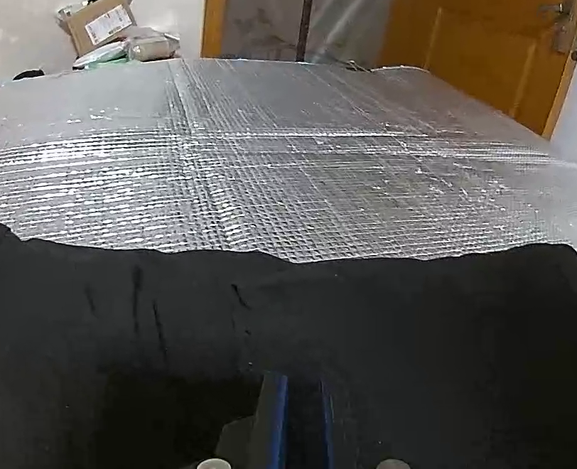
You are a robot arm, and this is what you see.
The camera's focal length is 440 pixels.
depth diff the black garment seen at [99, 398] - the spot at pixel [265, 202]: -0.174 m
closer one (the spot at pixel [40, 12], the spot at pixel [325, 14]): The spot at pixel [40, 12]
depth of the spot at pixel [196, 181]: 0.308 m
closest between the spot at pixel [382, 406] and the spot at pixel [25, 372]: The spot at pixel [25, 372]
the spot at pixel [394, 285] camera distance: 0.203 m
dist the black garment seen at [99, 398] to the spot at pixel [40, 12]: 1.489 m
